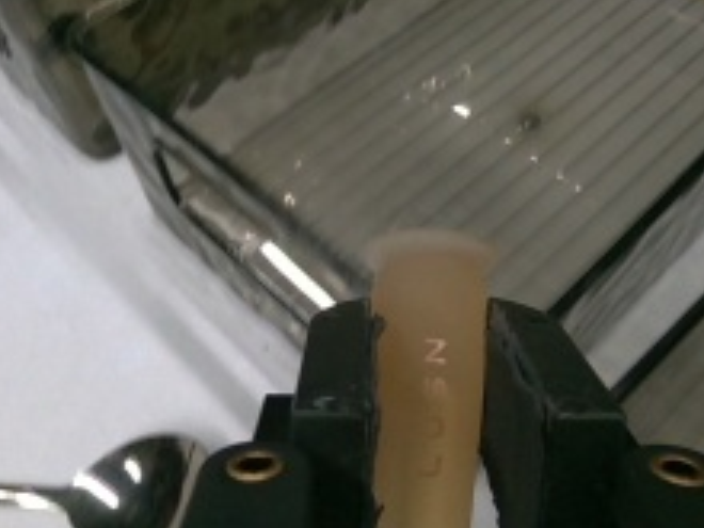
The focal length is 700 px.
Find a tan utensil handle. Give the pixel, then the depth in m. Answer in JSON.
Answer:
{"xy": [433, 286], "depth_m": 0.090}

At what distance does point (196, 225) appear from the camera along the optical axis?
0.217 metres

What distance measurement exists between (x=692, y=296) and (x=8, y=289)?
23.3cm

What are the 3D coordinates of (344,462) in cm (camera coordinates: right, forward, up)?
(-0.1, 7.0, -2.0)

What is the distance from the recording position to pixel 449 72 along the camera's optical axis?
0.956ft

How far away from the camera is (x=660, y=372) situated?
0.210 m

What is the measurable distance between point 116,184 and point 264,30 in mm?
80

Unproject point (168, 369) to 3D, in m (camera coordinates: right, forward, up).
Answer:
(-0.059, 0.222, -0.034)

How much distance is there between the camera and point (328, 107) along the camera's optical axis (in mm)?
284

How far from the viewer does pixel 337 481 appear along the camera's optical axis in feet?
0.230

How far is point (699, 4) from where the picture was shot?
0.309 m

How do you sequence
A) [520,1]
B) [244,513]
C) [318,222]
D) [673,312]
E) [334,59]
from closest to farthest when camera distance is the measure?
[244,513]
[673,312]
[318,222]
[334,59]
[520,1]

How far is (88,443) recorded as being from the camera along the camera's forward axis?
210 millimetres

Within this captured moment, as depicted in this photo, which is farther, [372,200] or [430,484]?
[372,200]

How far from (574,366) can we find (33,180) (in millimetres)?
249

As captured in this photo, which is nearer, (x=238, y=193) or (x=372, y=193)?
(x=238, y=193)

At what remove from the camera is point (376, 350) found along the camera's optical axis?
0.287ft
